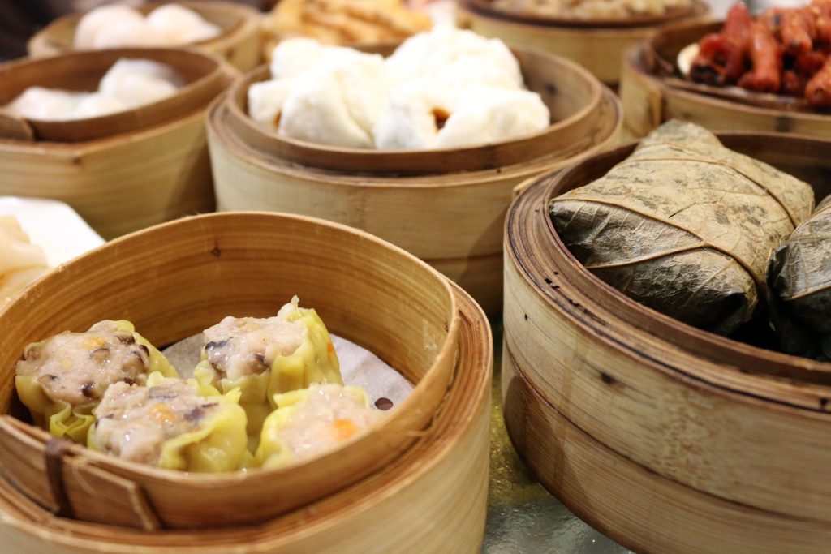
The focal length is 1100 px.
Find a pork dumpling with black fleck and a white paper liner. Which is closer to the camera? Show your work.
Pork dumpling with black fleck: pixel (83, 374), depth ≈ 33.4 cm
White paper liner: pixel (347, 358), depth ≈ 38.5 cm
Compare the depths: 33.4 < 38.5
Answer: pork dumpling with black fleck
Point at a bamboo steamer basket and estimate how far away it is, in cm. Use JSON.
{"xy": [414, 180], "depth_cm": 40.8}
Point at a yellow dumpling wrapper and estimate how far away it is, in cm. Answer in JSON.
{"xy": [75, 411], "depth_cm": 33.1}
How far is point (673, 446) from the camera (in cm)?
31.1
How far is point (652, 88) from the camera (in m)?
0.481
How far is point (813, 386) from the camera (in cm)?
29.6
